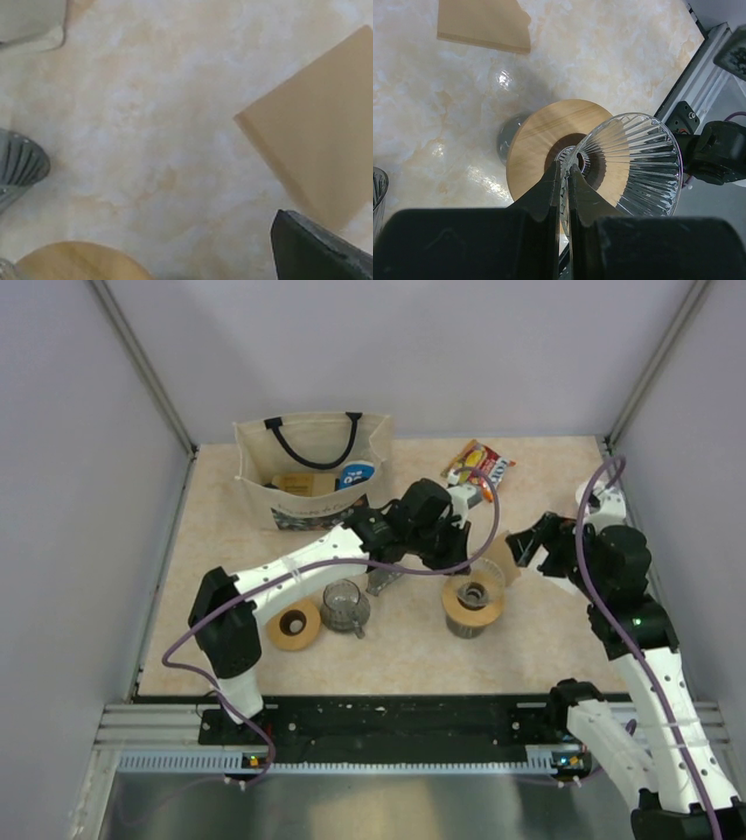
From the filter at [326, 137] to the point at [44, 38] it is 28.5 centimeters.
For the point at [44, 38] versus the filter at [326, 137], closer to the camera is the filter at [326, 137].
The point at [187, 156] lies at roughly 42.6 centimeters from the camera.
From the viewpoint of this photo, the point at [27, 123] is 49.7 centimeters away.
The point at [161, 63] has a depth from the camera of 46.2 centimeters.
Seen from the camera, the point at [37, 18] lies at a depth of 48.6 centimeters.
